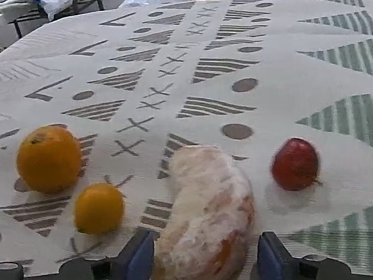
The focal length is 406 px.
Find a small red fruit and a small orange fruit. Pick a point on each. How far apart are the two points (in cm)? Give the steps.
Small red fruit: pixel (295, 164), depth ≈ 18.8 cm
Small orange fruit: pixel (99, 207), depth ≈ 18.5 cm
Difference in the image plane ≈ 9.5 cm
Depth difference = 18.8 − 18.5 = 0.3 cm
Total distance = √(difference in the image plane² + depth difference²) = √(9.5² + 0.3²) = 9.5 cm
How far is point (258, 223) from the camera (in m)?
0.18
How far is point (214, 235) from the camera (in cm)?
14.4
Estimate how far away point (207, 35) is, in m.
0.37
